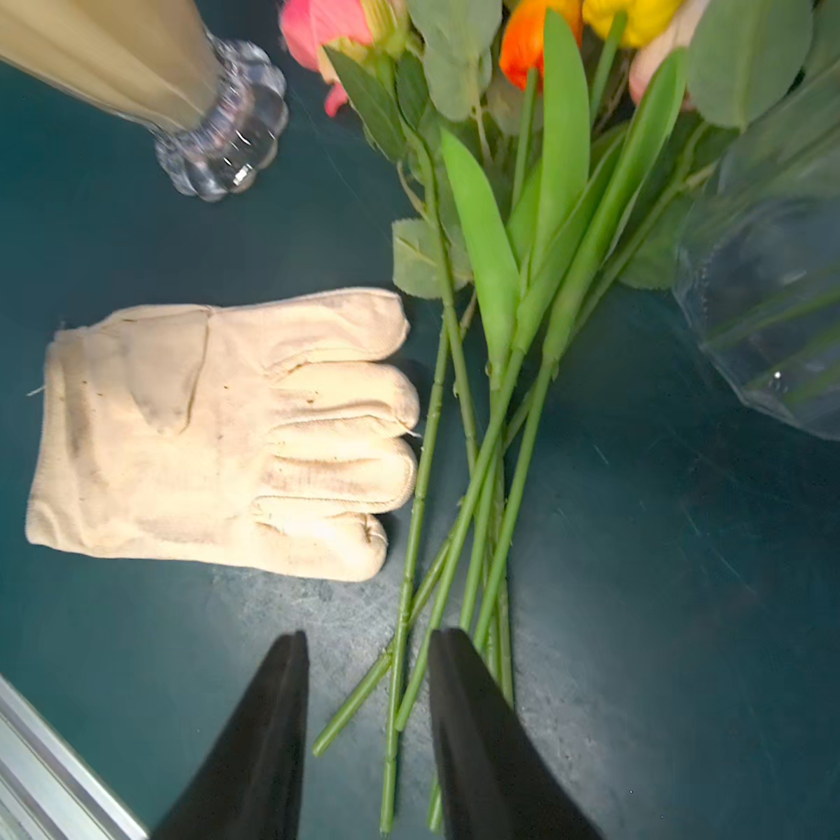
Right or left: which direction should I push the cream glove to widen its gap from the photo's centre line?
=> left
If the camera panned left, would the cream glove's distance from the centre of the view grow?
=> no
